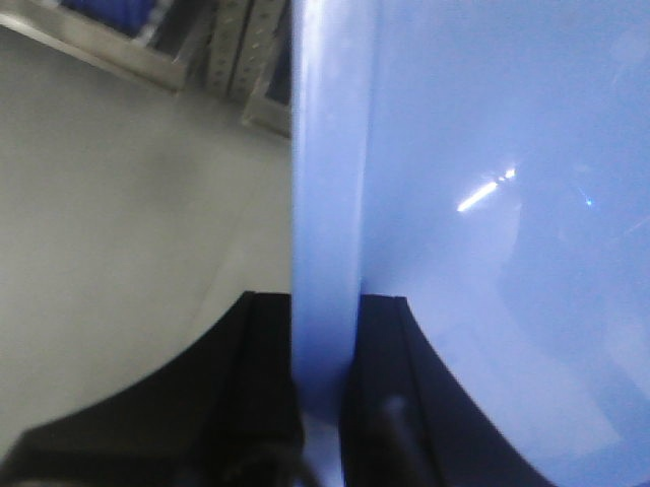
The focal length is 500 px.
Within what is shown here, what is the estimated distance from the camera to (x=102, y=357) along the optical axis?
1.002m

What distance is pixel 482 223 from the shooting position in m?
0.175

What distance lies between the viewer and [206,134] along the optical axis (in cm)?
110.2

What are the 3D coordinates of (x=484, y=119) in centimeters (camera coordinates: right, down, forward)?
(5.5, -3.3, 16.4)

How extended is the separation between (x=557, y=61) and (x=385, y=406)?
0.429 feet

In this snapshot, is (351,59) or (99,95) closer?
(351,59)

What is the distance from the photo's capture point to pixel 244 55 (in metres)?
1.050

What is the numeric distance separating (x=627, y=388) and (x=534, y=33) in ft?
0.411

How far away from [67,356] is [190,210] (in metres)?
0.424

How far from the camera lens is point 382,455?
0.076 metres

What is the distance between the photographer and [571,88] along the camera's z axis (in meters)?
0.164

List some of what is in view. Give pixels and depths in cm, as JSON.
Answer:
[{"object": "glossy light-blue tray", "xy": [477, 203], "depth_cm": 17.3}]

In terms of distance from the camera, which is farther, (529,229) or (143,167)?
(143,167)

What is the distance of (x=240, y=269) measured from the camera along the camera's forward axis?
106.4 cm

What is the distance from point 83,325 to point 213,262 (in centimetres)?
33.9

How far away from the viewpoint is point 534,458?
0.187m

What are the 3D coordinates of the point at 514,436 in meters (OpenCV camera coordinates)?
(0.074, 0.079, 0.188)
